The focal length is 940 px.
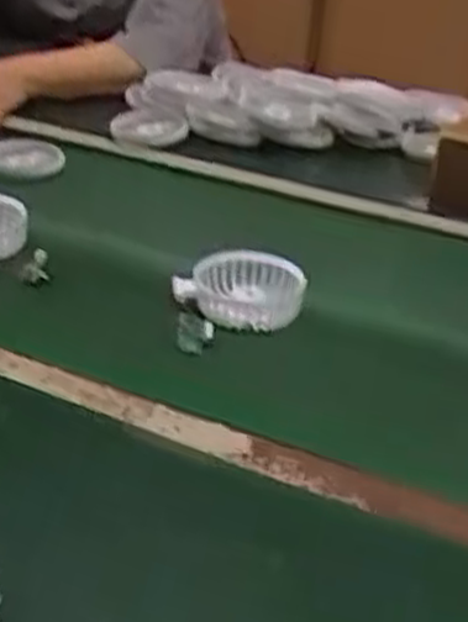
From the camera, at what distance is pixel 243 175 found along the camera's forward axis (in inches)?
43.51

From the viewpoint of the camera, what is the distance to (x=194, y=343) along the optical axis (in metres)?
0.751

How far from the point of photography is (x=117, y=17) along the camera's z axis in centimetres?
158.8

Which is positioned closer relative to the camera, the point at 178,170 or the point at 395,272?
the point at 395,272

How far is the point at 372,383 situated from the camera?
75.6 centimetres

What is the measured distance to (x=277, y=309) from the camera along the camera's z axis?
0.796 metres

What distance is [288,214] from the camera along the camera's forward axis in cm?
107.3

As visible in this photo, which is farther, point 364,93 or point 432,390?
point 364,93

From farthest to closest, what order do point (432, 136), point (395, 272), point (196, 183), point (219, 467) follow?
point (432, 136), point (196, 183), point (395, 272), point (219, 467)

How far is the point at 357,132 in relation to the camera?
47.43 inches

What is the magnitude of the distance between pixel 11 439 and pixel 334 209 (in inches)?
21.02

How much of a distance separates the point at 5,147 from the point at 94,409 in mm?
566

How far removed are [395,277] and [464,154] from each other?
0.145 m

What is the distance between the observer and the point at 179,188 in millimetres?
1120

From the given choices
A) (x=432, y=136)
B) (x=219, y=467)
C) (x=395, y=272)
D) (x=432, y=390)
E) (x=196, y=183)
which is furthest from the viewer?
(x=432, y=136)

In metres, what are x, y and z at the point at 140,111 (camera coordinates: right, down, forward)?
(-0.120, -0.252, 1.243)

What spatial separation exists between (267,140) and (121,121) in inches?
7.11

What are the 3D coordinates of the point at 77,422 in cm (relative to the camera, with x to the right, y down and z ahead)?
(-10.9, 7.8, 64.8)

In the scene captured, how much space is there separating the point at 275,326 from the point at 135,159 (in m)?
0.440

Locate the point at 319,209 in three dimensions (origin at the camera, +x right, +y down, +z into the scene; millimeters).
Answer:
(94, -111, 1058)

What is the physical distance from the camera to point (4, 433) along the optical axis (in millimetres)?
633

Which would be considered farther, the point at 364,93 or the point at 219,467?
the point at 364,93

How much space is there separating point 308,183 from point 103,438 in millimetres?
522
